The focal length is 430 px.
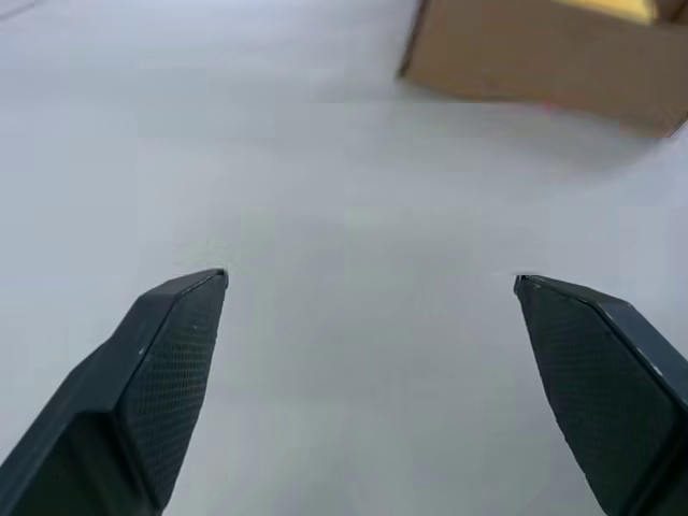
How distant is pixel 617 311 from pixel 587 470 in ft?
0.093

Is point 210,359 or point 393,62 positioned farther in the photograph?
point 393,62

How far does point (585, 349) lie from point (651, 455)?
18 mm

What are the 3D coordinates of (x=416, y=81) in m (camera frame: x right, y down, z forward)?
(0.038, -0.091, 0.218)

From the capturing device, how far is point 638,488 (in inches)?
2.42

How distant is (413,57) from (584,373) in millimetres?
189

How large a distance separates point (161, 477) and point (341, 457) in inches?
2.04

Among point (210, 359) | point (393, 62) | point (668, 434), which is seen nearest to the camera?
point (668, 434)

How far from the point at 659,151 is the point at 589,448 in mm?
192

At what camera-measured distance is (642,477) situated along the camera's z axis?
61 millimetres

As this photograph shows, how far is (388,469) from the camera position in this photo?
10.7 centimetres

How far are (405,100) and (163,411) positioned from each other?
182mm

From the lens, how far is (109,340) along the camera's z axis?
6.4cm

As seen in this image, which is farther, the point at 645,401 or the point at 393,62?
the point at 393,62

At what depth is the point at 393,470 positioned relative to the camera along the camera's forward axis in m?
0.107

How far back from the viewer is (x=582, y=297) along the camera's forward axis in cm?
7.6

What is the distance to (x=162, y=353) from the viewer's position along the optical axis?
0.219ft

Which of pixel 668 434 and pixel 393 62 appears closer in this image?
pixel 668 434

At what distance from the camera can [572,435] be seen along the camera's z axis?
0.255 ft

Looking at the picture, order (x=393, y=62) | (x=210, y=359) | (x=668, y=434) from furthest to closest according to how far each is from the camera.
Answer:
(x=393, y=62), (x=210, y=359), (x=668, y=434)

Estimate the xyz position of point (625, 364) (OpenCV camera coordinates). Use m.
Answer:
(0.043, 0.016, 0.064)

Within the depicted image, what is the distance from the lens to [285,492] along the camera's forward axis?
3.77 inches

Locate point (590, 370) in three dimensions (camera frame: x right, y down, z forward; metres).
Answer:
(0.042, 0.019, 0.072)
